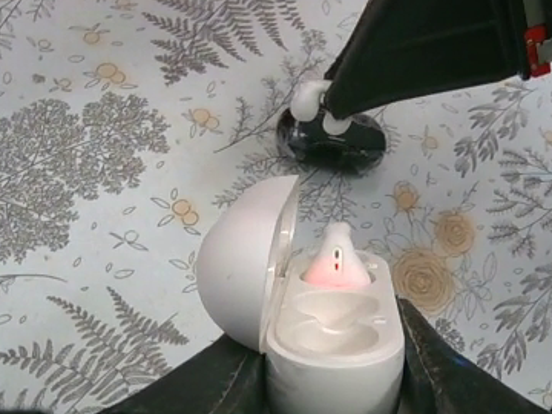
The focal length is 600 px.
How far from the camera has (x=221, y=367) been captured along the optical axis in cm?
9.7

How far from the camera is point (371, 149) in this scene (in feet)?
1.17

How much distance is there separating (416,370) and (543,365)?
0.30 m

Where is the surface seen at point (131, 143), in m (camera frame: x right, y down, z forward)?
(-0.081, -0.035, 0.352)

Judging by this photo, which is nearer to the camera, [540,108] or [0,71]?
[0,71]

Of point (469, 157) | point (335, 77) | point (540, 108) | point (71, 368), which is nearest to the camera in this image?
point (335, 77)

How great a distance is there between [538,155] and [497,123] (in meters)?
0.04

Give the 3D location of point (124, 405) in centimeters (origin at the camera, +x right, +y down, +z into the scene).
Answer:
(-2.0, 2.7, 8.2)

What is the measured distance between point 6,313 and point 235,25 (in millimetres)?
222

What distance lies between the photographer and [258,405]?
9.3 centimetres

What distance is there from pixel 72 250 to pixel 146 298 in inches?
1.76

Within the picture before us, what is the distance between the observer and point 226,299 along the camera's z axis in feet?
0.33

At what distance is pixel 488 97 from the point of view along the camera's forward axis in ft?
1.39

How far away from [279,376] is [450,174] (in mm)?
317

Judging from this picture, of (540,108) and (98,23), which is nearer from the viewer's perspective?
(98,23)

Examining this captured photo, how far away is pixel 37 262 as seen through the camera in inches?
12.38

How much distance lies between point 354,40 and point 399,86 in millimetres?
27

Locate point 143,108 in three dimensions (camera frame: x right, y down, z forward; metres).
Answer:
(-0.076, -0.057, 0.363)

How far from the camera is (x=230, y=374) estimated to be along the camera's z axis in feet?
0.31

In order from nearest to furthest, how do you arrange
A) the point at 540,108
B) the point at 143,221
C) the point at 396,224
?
the point at 143,221
the point at 396,224
the point at 540,108

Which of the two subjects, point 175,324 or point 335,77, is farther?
point 175,324

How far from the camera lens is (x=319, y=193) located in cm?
36.3

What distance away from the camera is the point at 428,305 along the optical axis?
13.68 inches
